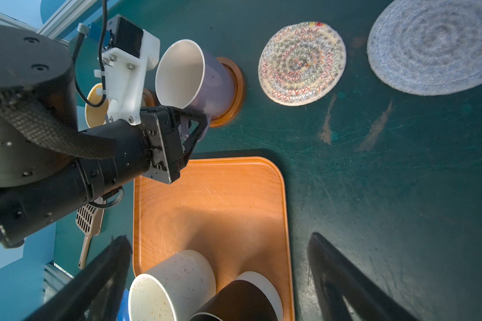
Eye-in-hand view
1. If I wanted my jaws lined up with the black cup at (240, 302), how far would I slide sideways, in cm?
From here, 2.9 centimetres right.
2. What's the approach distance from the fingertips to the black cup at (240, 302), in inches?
Still 1.7 inches.
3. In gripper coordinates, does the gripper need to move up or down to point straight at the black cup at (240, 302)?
It's down in the gripper's frame.
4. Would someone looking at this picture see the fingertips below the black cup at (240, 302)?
No.
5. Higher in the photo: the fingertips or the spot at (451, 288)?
In the photo, the fingertips appear higher than the spot at (451, 288).
